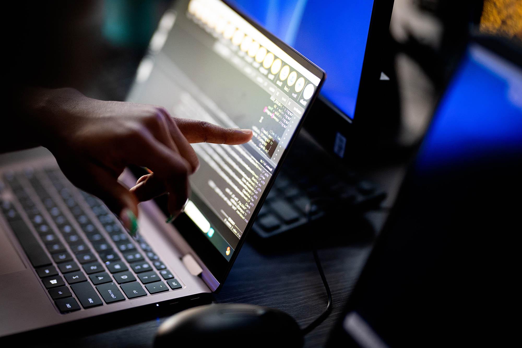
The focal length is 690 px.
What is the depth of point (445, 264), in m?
0.43
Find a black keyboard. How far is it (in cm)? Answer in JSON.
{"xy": [311, 188], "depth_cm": 68.5}
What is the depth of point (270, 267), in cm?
60.3
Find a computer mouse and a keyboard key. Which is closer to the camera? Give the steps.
Computer mouse: at (229, 327), depth ≈ 45.5 cm
Keyboard key: at (29, 244), depth ≈ 58.4 cm
Comparison: 45.5 < 58.4
Answer: computer mouse
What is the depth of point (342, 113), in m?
0.62
